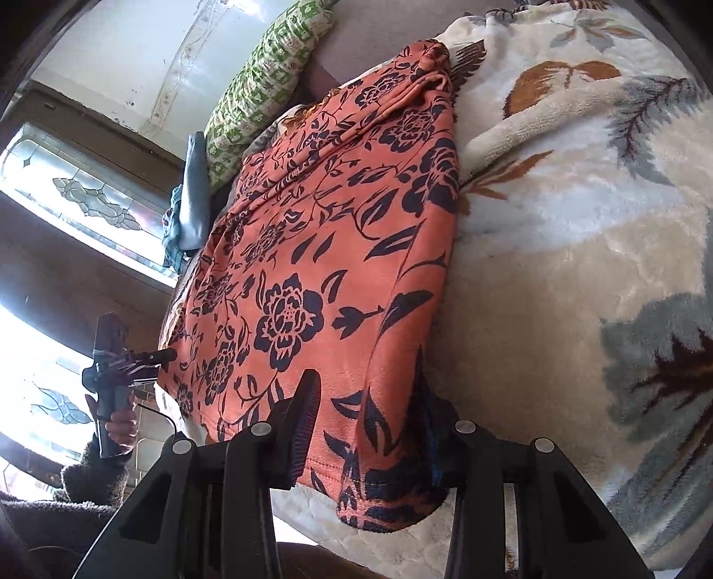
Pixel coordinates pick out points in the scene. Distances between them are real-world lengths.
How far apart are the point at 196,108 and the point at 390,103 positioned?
3.593 feet

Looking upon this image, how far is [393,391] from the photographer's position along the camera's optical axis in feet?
0.294

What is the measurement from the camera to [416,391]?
95mm

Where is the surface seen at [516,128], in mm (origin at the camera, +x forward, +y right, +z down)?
(124, 96, -109)

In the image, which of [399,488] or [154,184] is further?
[154,184]

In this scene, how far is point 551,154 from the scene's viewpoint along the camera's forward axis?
0.373 feet

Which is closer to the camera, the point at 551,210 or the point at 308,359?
the point at 551,210

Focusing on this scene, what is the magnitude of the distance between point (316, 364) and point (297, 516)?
0.114m

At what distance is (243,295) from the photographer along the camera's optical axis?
24.9 cm

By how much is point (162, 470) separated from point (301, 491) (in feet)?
0.420

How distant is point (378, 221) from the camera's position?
0.164 meters

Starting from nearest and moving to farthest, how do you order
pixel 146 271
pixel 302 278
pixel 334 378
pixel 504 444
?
pixel 504 444 < pixel 334 378 < pixel 302 278 < pixel 146 271

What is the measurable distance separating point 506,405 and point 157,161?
1.456m

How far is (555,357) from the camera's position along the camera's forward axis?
8.5 cm

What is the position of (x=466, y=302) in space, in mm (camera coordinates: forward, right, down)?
(119, 48, -1)

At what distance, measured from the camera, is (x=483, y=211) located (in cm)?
13.0

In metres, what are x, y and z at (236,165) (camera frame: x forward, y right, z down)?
(0.595, -0.325, -0.361)

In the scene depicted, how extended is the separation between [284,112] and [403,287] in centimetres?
63.9

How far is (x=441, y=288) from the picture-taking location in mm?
108

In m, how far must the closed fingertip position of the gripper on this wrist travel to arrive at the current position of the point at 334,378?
0.019

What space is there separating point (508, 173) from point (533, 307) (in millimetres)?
85

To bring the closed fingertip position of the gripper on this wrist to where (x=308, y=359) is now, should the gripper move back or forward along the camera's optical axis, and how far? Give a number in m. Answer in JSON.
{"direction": "forward", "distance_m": 0.031}

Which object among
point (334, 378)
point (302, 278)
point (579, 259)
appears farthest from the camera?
point (302, 278)

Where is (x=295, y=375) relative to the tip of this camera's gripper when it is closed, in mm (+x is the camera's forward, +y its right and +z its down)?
(33, -41, 7)

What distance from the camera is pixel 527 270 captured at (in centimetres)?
10.4

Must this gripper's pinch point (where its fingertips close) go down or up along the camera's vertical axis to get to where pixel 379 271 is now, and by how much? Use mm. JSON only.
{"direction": "up", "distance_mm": 55}

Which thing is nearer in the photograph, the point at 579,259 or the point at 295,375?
the point at 579,259
